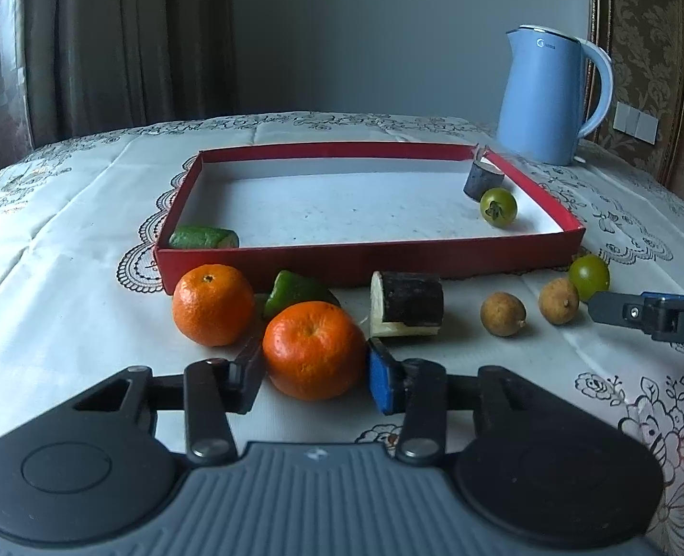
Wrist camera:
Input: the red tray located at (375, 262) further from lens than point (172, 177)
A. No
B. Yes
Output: A
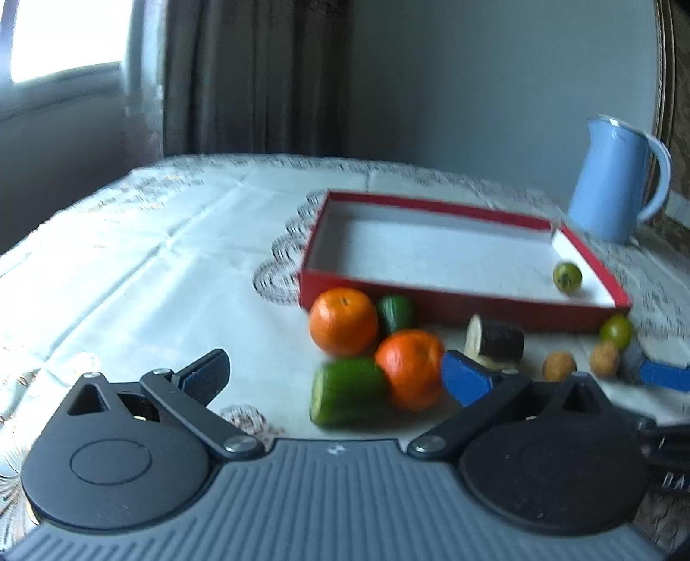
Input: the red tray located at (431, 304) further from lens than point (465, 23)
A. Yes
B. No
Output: B
